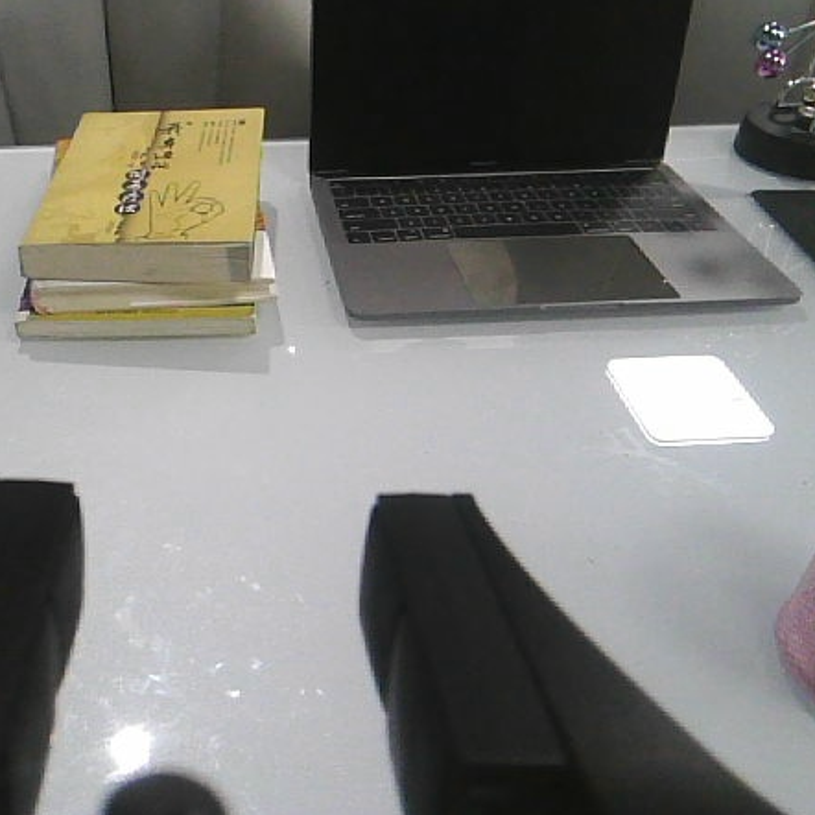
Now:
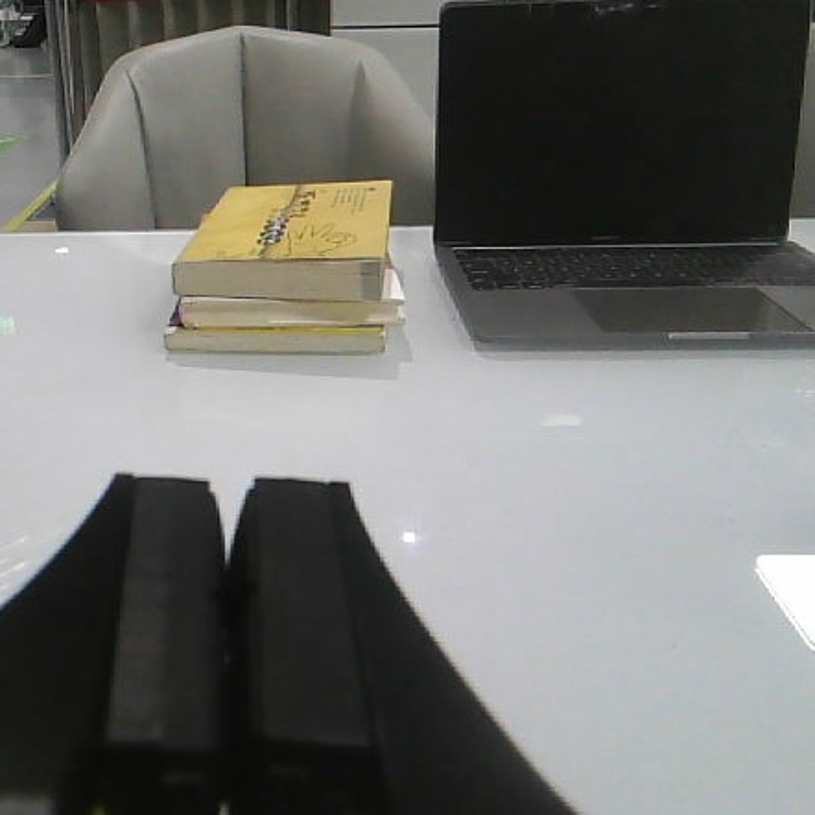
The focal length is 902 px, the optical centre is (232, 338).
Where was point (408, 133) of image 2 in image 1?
[284, 12]
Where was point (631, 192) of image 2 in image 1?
[512, 116]
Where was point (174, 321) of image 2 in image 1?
[25, 304]
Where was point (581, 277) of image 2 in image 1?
[459, 222]
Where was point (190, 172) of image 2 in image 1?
[45, 52]
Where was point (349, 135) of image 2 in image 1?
[220, 14]
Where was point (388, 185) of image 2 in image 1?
[259, 116]
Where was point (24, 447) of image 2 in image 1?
out of view
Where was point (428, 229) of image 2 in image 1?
[304, 146]
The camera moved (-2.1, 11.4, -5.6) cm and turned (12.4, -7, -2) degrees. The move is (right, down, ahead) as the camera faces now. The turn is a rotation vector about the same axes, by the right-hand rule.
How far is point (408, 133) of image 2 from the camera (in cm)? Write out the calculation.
Same point in image 1: (284, 12)
Lens distortion: small
With the camera's turn undone = (284, 12) rotated by (-12.4, 7, 2) degrees = (398, 221)
Parallax in y = 221 - 133 = 88 px
Pixels from centre = 221 - 338 = -117 px
Depth = (focal length * move down - pixels from centre * move ahead) / parallax = (902 * 11.4 - (-117) * (-5.6)) / 88 = (10282.8 - 655.2) / 88 = 9627.6 / 88 = 109.4 cm
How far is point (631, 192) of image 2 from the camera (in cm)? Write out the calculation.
Same point in image 1: (512, 116)
Lens distortion: small
With the camera's turn undone = (512, 116) rotated by (-12.4, 7, 2) degrees = (633, 322)
Parallax in y = 322 - 192 = 130 px
Pixels from centre = 322 - 338 = -16 px
Depth = (focal length * move down - pixels from centre * move ahead) / parallax = (902 * 11.4 - (-16) * (-5.6)) / 130 = (10282.8 - 89.6) / 130 = 10193.2 / 130 = 78.4 cm
